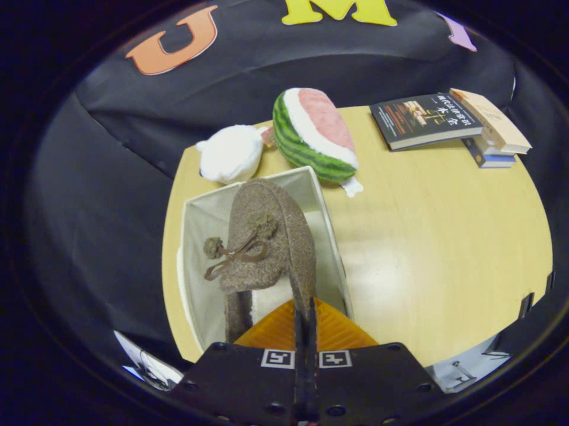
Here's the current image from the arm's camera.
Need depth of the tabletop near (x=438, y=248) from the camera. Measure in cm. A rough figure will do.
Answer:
27
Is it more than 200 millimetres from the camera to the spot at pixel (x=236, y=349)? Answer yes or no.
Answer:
no
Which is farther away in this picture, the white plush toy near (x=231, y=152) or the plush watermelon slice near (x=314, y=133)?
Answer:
white plush toy
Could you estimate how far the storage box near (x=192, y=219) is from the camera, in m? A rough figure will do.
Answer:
0.26
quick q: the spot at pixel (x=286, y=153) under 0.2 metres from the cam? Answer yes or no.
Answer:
no
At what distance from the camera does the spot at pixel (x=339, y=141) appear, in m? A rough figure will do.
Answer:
0.30
